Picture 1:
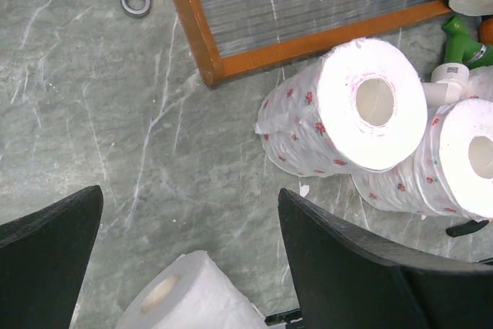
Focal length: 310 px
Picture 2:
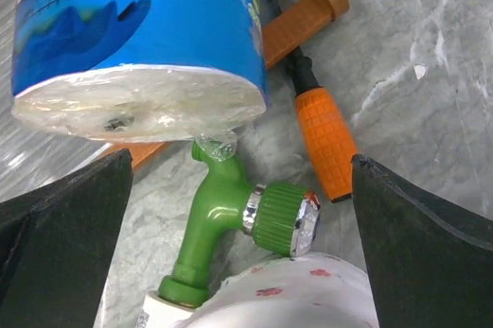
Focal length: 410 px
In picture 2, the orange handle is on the right.
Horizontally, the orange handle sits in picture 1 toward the right.
